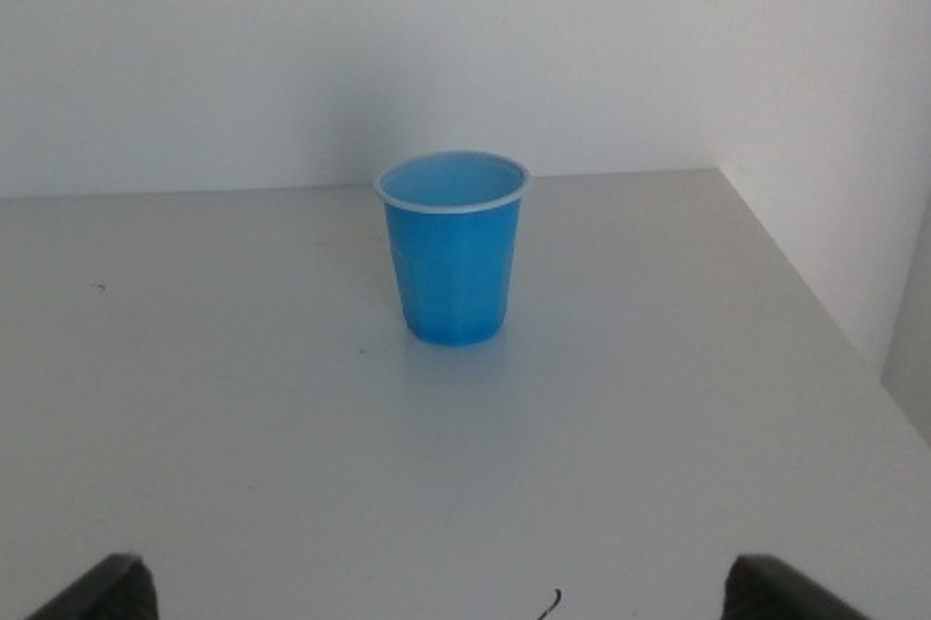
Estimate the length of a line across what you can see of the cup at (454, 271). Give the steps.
Physical size ≈ 9.3 cm
Edges: (454, 152), (454, 345)
Size in the image = 345 - 152 = 193 px
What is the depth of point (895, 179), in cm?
61.3
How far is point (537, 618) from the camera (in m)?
0.302
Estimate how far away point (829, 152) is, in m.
0.605
